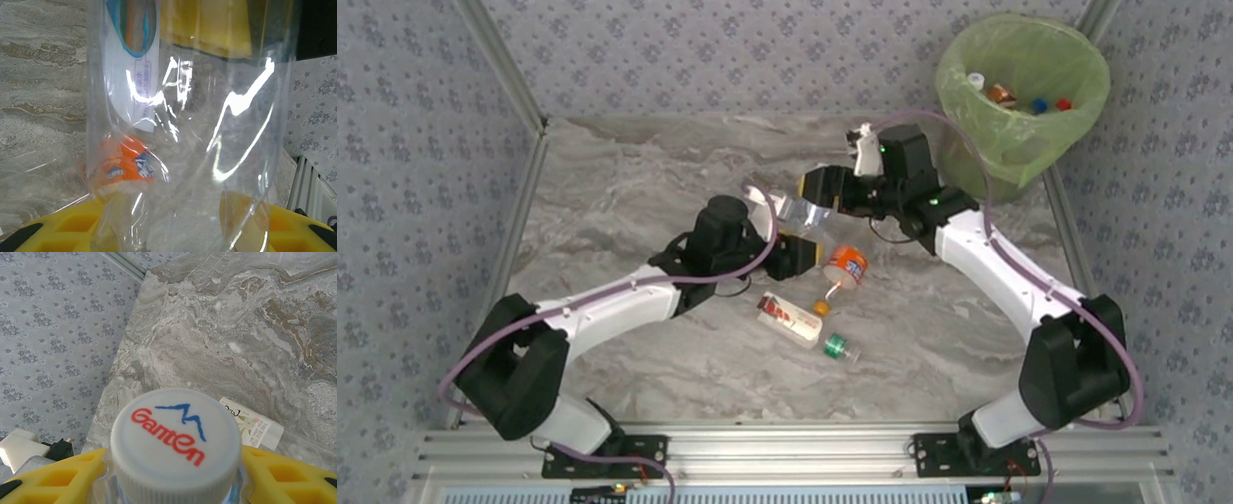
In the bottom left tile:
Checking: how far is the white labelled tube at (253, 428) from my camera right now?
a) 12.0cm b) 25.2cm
b) 25.2cm
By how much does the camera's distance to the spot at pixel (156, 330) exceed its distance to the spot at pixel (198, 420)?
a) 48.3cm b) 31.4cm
a) 48.3cm
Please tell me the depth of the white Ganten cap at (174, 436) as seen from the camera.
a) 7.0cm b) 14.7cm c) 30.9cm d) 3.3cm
a) 7.0cm
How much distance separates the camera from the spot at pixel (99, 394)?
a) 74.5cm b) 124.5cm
a) 74.5cm
